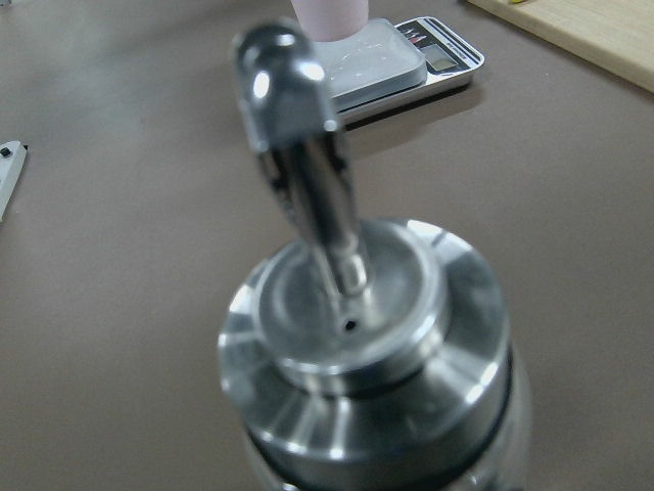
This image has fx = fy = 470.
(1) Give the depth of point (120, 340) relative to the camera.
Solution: 323 millimeters.
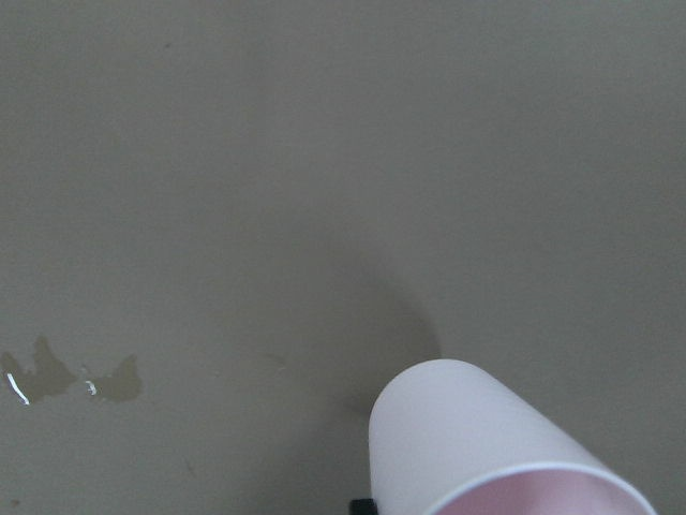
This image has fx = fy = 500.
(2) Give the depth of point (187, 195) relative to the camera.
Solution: 215 millimeters.
